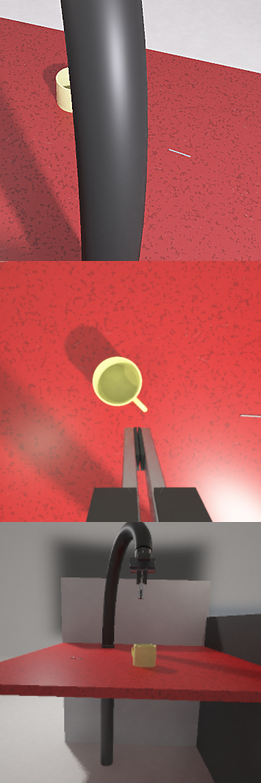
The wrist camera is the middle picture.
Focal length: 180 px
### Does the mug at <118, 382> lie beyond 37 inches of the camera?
nope

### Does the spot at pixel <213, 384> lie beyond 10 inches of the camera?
yep

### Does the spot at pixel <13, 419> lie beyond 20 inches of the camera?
nope

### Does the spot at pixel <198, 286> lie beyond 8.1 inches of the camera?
yep

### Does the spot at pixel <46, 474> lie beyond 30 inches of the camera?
nope

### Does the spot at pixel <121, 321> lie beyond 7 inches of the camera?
yep

